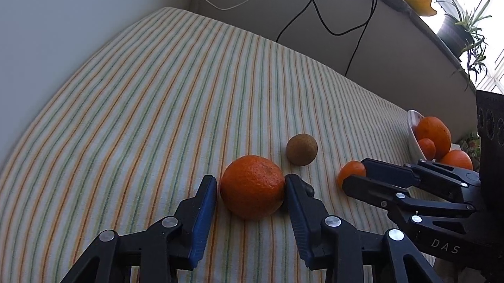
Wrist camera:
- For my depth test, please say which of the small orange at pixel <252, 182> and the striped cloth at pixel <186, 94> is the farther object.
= striped cloth
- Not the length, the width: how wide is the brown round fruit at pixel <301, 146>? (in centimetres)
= 2.5
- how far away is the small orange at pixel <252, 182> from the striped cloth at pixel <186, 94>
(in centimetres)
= 9.9
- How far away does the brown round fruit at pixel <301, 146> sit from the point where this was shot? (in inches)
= 6.3
